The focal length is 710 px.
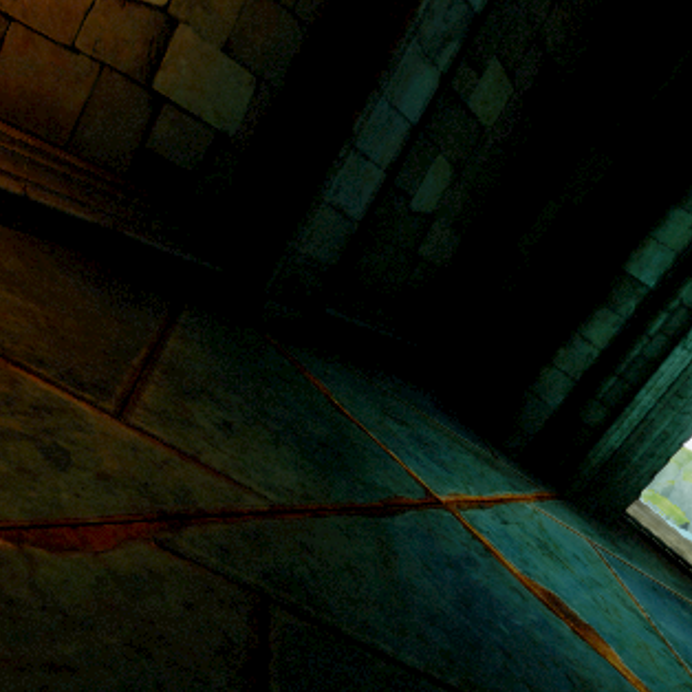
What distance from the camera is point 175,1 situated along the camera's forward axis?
4309 millimetres

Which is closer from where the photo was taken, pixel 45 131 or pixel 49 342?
pixel 49 342

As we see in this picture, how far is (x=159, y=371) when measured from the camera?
3408mm

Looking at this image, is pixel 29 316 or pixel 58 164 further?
pixel 58 164

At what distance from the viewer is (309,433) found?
3876mm

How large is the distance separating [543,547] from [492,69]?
443 cm

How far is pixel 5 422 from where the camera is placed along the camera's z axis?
2.29 m

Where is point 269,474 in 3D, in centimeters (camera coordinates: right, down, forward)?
(-33, 59, 310)

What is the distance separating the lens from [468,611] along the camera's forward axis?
3036mm

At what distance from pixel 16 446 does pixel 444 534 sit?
2284 millimetres

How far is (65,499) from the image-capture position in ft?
6.93

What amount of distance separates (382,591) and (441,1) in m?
4.11

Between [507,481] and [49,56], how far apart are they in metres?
4.24

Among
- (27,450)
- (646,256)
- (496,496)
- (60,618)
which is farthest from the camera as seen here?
(646,256)

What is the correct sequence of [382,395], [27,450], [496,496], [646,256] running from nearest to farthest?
[27,450] → [496,496] → [382,395] → [646,256]

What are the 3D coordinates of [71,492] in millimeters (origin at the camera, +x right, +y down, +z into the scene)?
(-840, 464, 2161)

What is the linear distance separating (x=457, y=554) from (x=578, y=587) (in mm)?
1210

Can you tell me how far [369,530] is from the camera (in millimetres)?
3196

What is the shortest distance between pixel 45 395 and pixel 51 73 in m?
2.21

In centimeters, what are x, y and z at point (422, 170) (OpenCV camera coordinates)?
(72, -158, 676)

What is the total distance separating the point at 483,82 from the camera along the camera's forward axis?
6.76m

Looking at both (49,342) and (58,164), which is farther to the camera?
(58,164)

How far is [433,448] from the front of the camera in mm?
5158
